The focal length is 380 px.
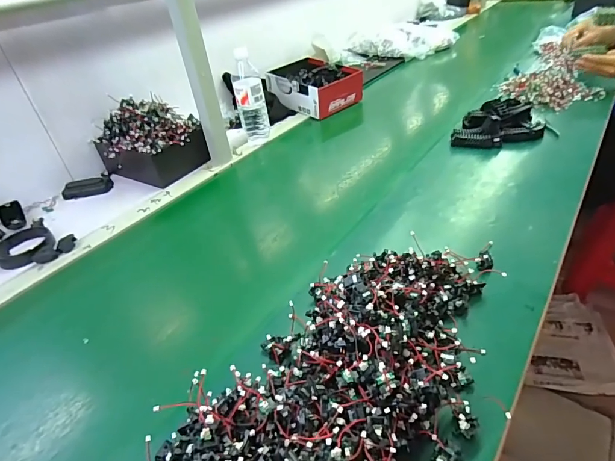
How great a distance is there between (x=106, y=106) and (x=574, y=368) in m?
1.519

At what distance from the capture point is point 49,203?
856mm

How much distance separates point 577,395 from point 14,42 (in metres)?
1.651

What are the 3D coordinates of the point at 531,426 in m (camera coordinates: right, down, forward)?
(0.649, 0.568, 1.103)

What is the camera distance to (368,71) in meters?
1.416

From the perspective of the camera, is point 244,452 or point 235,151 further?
point 235,151

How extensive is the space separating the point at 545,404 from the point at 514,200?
76.4 centimetres

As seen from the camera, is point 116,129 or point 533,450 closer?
point 116,129

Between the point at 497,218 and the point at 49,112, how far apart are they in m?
0.938

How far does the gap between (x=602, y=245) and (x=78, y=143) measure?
1.637 metres

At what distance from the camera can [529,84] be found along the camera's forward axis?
3.415 feet

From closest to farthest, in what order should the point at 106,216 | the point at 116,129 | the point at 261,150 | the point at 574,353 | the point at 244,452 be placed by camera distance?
the point at 244,452, the point at 106,216, the point at 116,129, the point at 261,150, the point at 574,353

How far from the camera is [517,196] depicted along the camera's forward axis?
71.4 centimetres

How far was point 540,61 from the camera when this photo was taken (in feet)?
4.344

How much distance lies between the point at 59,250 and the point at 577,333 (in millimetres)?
1506

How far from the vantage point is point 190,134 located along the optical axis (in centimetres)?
86.1

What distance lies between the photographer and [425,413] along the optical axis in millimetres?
390

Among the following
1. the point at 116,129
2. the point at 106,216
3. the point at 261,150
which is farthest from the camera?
the point at 261,150

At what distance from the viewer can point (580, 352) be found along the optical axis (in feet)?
3.997

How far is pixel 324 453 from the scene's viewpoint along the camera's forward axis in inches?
12.41

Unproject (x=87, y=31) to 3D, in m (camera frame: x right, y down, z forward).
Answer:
(-0.485, -0.438, 0.837)

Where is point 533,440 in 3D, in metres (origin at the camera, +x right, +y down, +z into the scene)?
(0.642, 0.597, 1.083)

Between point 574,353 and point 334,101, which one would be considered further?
point 574,353
